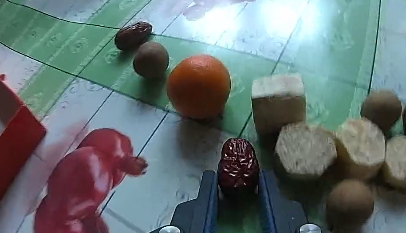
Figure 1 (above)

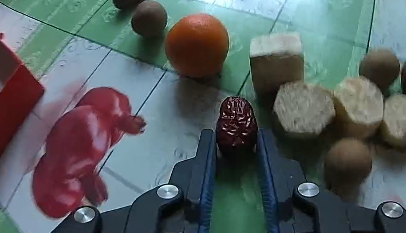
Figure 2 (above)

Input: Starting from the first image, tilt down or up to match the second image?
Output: down
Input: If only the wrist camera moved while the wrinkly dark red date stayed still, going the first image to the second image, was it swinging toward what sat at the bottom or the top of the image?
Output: the bottom
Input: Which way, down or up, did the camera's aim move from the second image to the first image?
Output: up
